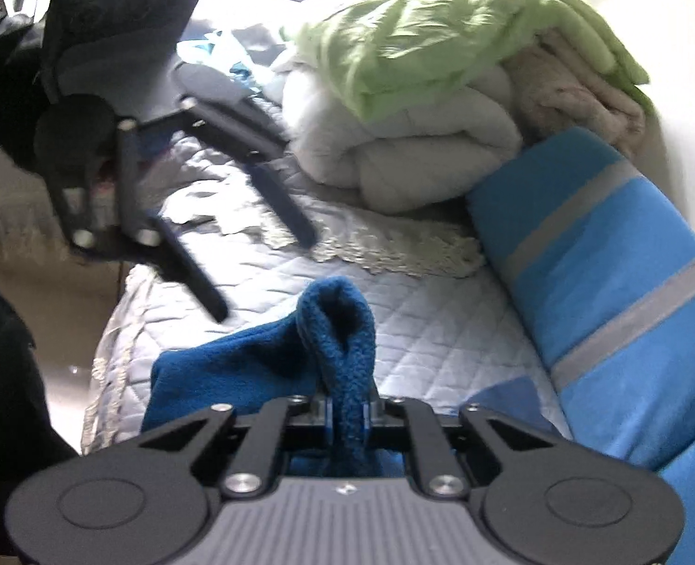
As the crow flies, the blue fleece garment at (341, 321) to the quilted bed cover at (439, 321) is 0.329 metres.
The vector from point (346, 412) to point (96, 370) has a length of 0.268 metres.
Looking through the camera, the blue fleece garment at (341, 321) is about 0.136 metres away.
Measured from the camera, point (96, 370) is 0.247 metres away.
